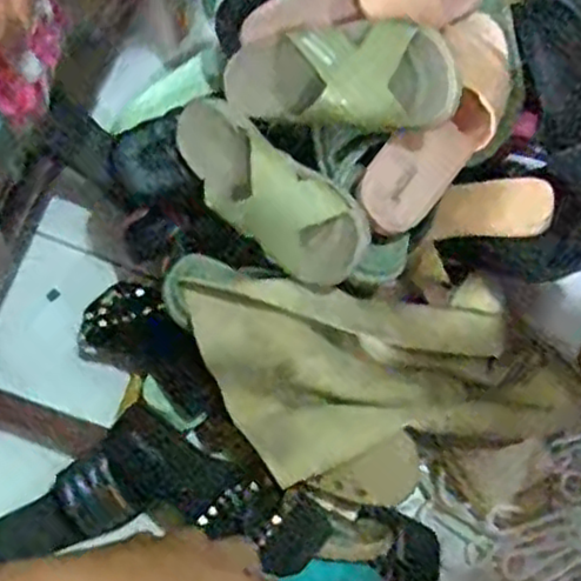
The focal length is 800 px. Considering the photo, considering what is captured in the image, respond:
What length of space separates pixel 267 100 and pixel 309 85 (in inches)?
1.66

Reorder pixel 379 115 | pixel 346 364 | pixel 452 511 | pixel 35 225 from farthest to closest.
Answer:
pixel 35 225, pixel 452 511, pixel 346 364, pixel 379 115

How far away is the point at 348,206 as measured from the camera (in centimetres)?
67.7

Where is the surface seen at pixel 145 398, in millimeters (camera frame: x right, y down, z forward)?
(-156, 116, 847)

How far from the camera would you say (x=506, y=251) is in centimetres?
78.0

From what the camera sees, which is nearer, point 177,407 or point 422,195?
point 422,195

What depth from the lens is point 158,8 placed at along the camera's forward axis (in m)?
0.862

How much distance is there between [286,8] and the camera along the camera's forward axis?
731mm

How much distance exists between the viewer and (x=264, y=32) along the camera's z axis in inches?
29.02

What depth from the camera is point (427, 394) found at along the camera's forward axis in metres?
0.766

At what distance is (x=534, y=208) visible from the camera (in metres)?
0.772

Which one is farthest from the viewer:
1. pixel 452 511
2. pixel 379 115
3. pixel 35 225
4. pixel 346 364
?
pixel 35 225

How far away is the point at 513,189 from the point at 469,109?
0.376 feet

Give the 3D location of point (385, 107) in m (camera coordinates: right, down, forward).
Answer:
(0.076, -0.146, 0.650)

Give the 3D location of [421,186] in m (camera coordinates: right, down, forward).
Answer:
(0.113, -0.090, 0.698)

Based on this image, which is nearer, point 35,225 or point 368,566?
point 368,566

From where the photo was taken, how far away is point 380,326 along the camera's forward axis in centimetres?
76.8

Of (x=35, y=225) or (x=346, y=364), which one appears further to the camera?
(x=35, y=225)

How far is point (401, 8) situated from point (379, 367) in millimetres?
319

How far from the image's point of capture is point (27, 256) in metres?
0.933

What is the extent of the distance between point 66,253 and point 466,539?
1.842 feet

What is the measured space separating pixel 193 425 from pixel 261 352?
0.173 m

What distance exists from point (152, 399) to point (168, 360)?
0.148 feet
